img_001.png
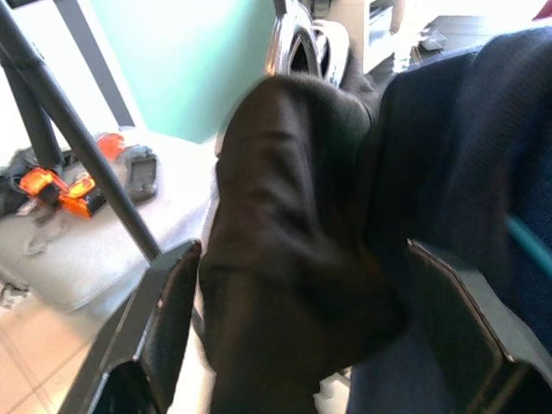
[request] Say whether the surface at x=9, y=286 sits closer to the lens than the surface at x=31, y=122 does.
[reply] no
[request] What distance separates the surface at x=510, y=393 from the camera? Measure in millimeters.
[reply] 68
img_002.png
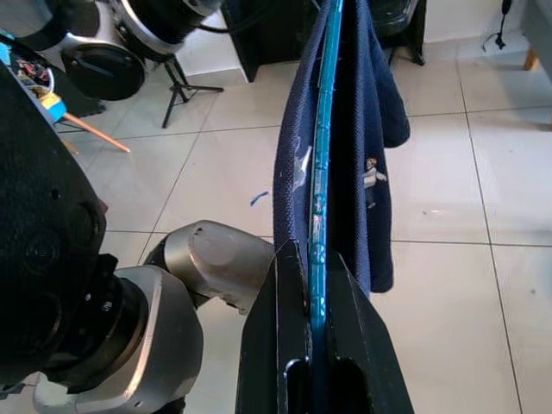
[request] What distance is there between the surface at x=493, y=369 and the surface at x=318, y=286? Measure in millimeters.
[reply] 920
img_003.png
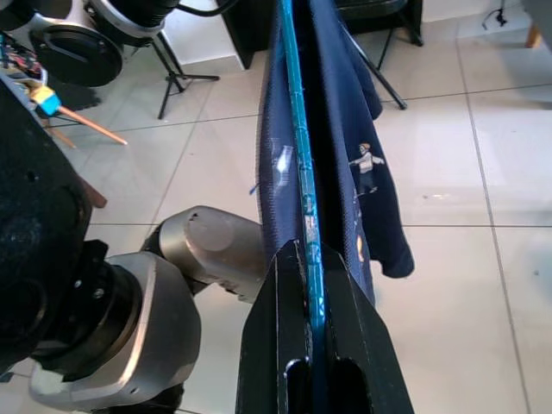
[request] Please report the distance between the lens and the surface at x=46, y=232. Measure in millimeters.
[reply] 182
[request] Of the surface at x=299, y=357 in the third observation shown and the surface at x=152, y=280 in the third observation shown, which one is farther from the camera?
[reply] surface at x=152, y=280 in the third observation shown
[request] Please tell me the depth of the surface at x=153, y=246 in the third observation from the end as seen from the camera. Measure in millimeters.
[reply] 391
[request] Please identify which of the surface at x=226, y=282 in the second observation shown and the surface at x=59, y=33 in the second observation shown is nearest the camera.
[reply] surface at x=59, y=33 in the second observation shown
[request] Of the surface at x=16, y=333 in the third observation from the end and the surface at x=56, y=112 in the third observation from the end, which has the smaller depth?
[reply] surface at x=56, y=112 in the third observation from the end
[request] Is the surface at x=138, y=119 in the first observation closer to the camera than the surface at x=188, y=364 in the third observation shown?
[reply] no
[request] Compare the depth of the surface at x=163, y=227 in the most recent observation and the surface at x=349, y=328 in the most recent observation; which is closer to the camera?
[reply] surface at x=349, y=328 in the most recent observation
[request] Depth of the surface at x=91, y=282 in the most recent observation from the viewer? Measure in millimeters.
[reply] 226
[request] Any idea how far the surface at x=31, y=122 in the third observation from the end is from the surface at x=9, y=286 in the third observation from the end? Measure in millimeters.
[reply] 1136
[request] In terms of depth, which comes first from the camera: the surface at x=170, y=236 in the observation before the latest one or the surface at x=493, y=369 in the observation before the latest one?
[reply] surface at x=170, y=236 in the observation before the latest one
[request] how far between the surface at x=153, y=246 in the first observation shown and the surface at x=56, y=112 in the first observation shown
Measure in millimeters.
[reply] 175
